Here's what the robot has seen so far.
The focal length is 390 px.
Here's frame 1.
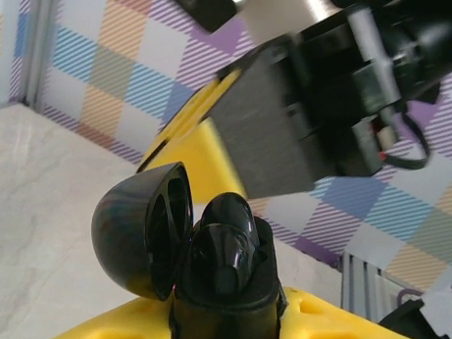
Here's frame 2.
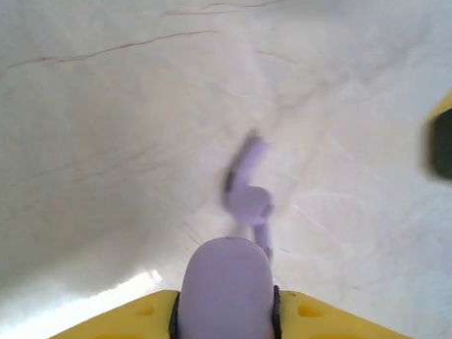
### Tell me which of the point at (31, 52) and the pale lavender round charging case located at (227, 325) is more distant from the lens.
The point at (31, 52).

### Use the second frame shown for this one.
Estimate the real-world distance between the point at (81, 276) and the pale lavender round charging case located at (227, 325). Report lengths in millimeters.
~58 mm.

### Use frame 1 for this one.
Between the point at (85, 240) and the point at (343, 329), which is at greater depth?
The point at (85, 240).

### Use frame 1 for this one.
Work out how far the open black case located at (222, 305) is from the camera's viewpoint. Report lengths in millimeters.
~65 mm.

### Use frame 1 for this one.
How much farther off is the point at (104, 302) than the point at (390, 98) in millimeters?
~304 mm.

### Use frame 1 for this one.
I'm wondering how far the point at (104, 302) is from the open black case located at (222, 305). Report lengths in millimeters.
~439 mm.

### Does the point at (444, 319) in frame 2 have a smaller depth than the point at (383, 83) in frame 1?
No.

